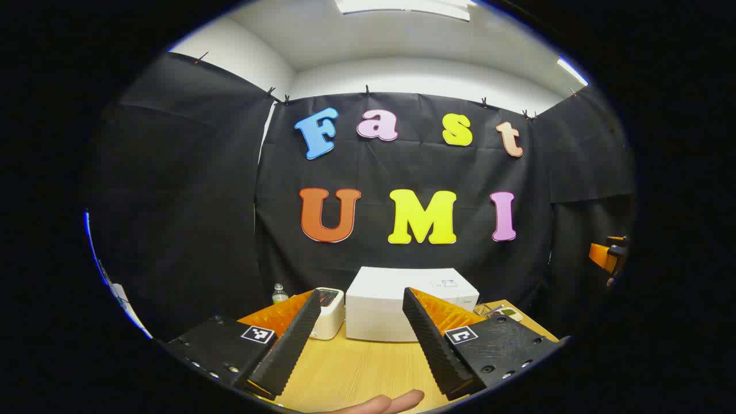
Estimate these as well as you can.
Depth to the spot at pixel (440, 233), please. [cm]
83.0 cm.
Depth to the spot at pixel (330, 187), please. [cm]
90.4 cm.
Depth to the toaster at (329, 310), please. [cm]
47.6 cm.
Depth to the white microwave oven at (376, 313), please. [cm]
44.7 cm.
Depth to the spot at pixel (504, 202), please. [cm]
77.4 cm.
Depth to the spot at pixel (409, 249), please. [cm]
83.9 cm.
